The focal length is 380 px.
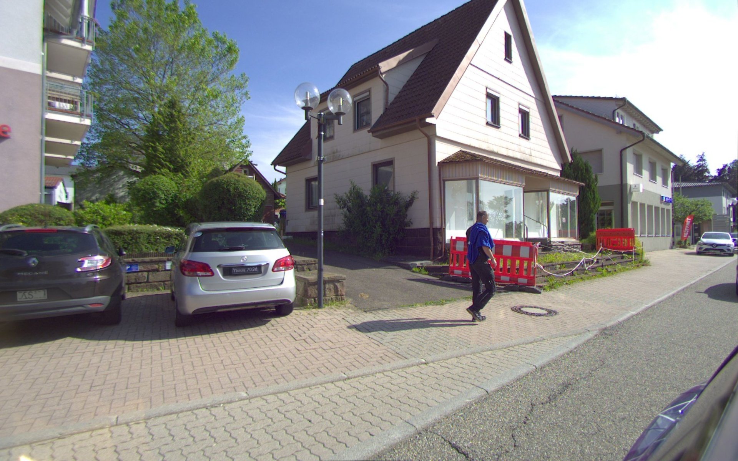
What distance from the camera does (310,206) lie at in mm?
17121

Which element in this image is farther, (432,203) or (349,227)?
(349,227)

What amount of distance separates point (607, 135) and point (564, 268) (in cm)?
1578

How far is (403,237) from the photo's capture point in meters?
12.6

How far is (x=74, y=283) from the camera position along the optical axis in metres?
4.86

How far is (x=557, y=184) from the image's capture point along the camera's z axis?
1513 centimetres

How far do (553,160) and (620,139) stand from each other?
7.95 meters

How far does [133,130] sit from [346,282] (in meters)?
23.2

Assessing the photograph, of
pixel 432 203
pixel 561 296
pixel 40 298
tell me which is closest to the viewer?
pixel 40 298

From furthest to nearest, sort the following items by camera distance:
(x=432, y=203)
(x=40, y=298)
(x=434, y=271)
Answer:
1. (x=432, y=203)
2. (x=434, y=271)
3. (x=40, y=298)

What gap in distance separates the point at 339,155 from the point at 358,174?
1.44 metres

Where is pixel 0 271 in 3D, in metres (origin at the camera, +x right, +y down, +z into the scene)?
(-4.30, 0.51, 4.51)

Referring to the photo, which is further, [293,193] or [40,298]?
[293,193]

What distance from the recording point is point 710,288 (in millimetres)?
9789

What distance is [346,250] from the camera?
526 inches

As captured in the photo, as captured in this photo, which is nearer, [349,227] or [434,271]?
[434,271]

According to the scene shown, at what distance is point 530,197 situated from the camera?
1580cm

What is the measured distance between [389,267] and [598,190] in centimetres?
1414

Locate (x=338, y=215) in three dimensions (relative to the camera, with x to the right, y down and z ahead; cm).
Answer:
(-102, -43, 1537)

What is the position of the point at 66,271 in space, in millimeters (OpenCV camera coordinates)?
(-3764, 552, 4828)

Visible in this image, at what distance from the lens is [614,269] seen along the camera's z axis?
12674mm

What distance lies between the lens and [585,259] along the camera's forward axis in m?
12.8

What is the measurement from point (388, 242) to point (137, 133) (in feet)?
70.4
